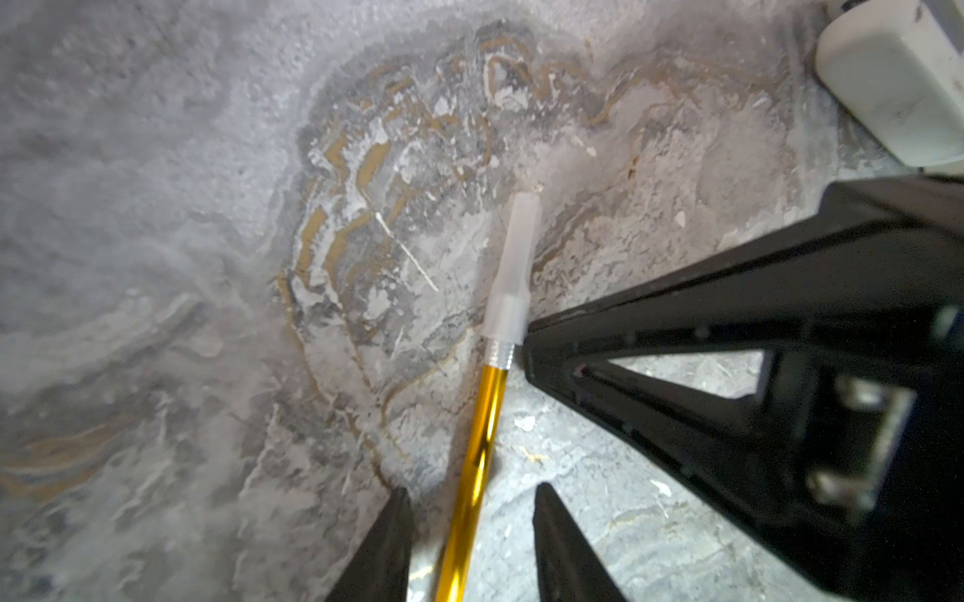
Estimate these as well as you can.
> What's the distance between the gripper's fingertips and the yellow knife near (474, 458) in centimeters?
1 cm
